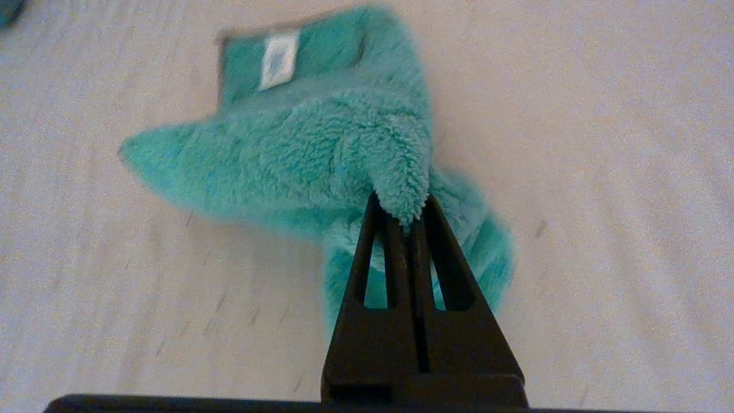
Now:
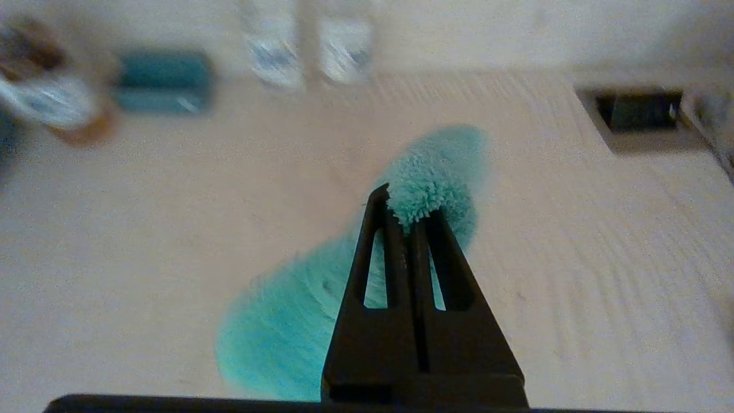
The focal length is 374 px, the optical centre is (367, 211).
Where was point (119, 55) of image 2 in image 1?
out of view
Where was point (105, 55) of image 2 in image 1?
out of view
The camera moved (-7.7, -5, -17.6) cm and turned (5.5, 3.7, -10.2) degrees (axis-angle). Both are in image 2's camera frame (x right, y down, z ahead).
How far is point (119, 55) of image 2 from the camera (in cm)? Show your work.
Match in image 1: out of view, so can't triangulate
Depth by eye ≈ 53.7 cm
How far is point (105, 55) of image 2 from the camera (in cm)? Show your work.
Match in image 1: out of view, so can't triangulate
Depth by eye ≈ 53.6 cm
